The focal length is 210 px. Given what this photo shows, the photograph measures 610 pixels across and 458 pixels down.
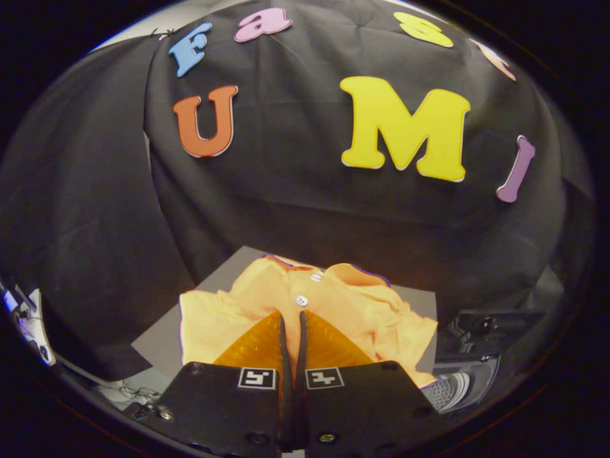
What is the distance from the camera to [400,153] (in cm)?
46.8

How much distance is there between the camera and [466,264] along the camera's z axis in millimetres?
607

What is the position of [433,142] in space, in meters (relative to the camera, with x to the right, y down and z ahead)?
(0.342, -0.263, 0.414)

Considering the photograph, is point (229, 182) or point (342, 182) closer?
point (342, 182)

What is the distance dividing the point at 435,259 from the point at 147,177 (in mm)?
1242

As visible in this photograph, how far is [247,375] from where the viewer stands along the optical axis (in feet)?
0.191

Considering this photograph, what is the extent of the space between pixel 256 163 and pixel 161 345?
0.615 m

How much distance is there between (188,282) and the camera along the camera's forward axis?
0.971 metres

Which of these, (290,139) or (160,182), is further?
(160,182)

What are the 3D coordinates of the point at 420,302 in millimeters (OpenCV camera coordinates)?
(187, 133, 269)

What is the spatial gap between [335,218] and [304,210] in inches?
4.12

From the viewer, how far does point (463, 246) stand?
22.66 inches

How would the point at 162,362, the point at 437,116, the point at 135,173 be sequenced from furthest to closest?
the point at 135,173 > the point at 437,116 > the point at 162,362

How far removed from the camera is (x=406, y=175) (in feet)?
1.658

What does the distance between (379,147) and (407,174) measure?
118mm

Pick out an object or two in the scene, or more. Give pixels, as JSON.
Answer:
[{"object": "washing machine", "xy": [458, 381]}, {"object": "crumpled orange buttoned cotton shirt", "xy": [367, 305]}]

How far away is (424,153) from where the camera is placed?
0.445 metres

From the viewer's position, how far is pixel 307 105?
18.31 inches
